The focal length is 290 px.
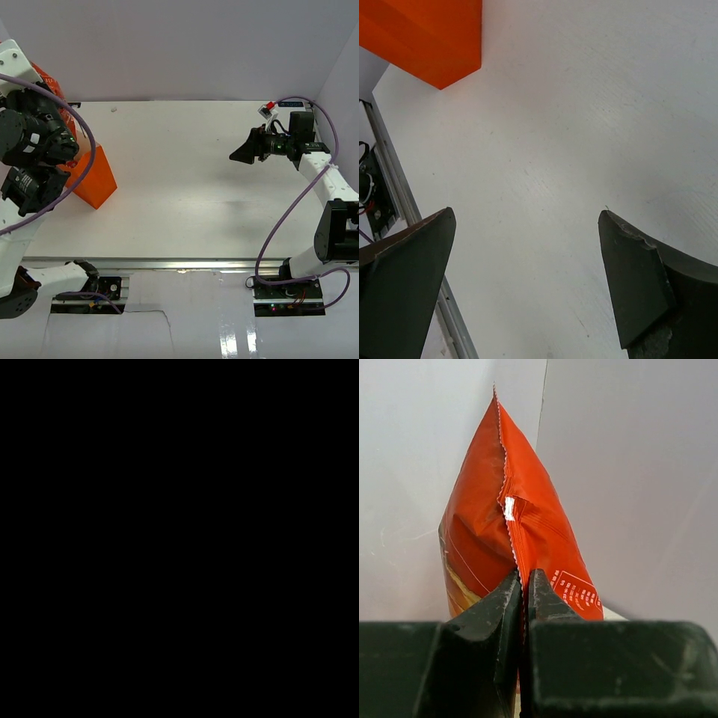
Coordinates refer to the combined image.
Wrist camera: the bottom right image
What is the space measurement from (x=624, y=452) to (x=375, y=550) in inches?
19.91

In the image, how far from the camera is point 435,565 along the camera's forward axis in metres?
0.587

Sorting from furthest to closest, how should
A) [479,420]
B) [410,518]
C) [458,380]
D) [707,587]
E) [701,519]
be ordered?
[707,587], [701,519], [479,420], [410,518], [458,380]

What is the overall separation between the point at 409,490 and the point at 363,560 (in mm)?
124

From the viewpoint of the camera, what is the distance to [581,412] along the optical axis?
0.626 m

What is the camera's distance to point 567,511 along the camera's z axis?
0.780 meters

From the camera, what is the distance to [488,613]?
8.6 centimetres

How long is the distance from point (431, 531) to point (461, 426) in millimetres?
192

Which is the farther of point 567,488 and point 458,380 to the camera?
point 567,488

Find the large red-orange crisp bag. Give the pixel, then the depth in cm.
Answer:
(536, 524), 14.2 cm

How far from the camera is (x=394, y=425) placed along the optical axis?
0.381 m

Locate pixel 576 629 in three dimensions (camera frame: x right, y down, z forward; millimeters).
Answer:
(4, 10, 33)

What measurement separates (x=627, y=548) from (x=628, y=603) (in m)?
0.184

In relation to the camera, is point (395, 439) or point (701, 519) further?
point (701, 519)

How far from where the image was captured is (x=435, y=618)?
2.214 ft

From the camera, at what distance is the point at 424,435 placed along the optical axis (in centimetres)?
42.6

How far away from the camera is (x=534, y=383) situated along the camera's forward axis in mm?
592

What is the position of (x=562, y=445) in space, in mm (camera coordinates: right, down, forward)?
(55, -218, 691)
